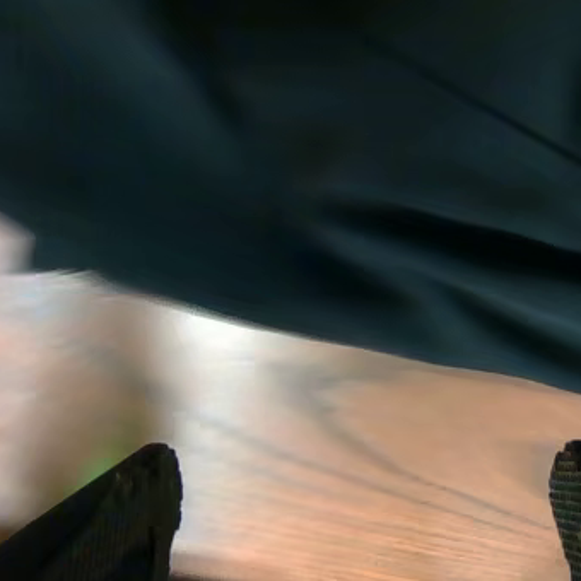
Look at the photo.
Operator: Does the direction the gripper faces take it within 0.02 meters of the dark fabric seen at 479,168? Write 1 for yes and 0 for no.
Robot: 0
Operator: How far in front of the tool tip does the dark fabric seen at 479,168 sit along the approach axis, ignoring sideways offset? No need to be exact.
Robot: That'd be 7 centimeters.
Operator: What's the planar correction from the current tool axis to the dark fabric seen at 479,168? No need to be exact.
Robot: Move 3 centimeters to the right and 3 centimeters up.
